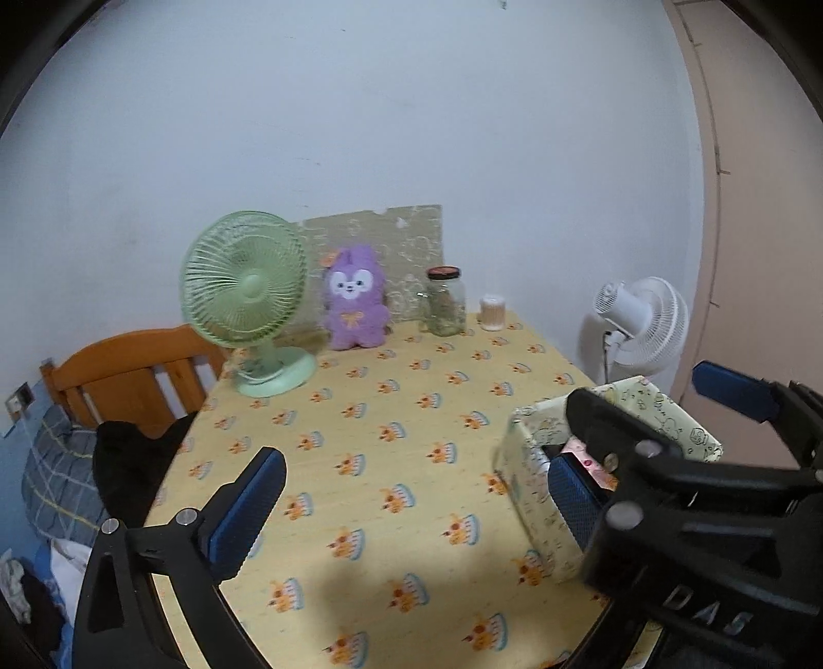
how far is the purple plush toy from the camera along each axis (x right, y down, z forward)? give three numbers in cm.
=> (-11.4, -9.2, 63.4)
